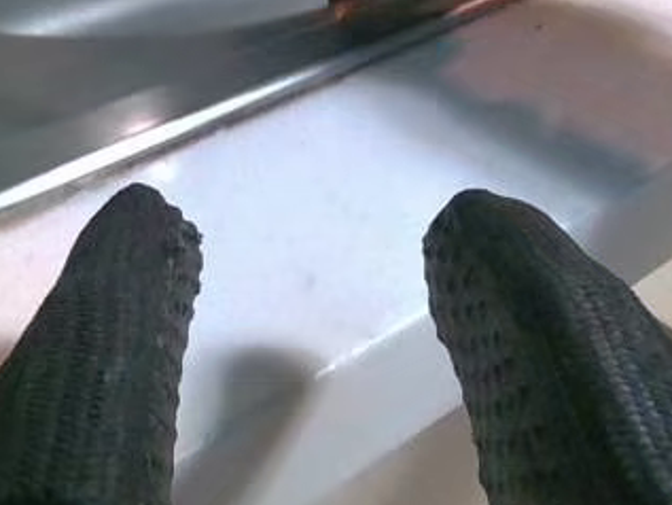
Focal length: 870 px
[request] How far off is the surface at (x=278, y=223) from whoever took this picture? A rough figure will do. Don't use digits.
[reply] one hundred sixty-two millimetres
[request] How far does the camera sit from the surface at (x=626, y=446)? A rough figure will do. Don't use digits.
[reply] sixty-four millimetres
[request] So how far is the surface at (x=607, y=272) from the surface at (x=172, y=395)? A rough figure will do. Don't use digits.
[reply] forty-one millimetres
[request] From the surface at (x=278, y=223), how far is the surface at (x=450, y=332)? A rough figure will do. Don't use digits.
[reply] seventy-one millimetres
